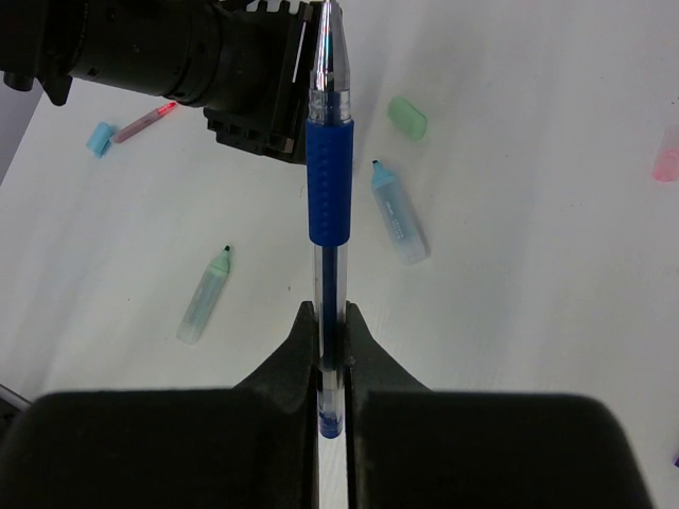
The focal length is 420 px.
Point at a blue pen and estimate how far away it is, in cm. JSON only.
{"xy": [329, 124], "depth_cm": 8.3}
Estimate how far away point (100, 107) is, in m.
0.576
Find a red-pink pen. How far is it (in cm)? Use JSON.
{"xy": [123, 135], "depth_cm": 53.1}
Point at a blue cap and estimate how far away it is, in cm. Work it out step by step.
Position in the image: (100, 140)
Edges: (93, 153), (109, 125)
Size in the image = √((109 − 93)² + (153 − 125)²) = 32 px
Real size ≈ 4.2 cm
Distance = focal length × real size / size in the image = 420 × 4.2 / 32 = 55.1 cm
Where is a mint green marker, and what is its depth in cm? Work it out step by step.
Position in the image: (208, 292)
Edges: (184, 341), (229, 246)
Size in the image = √((229 − 184)² + (341 − 246)²) = 105 px
Real size ≈ 10.4 cm
Distance = focal length × real size / size in the image = 420 × 10.4 / 105 = 41.6 cm
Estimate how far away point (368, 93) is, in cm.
41.0
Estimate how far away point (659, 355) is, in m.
0.268
